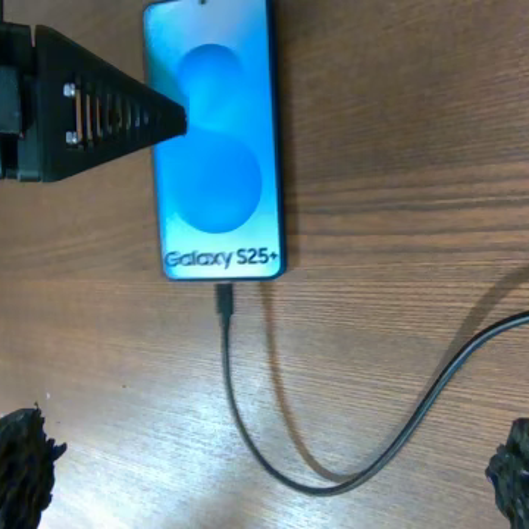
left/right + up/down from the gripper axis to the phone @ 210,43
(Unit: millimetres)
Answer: 40 millimetres left and 73 millimetres up
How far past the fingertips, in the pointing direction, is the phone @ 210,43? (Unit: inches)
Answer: 8.6 inches
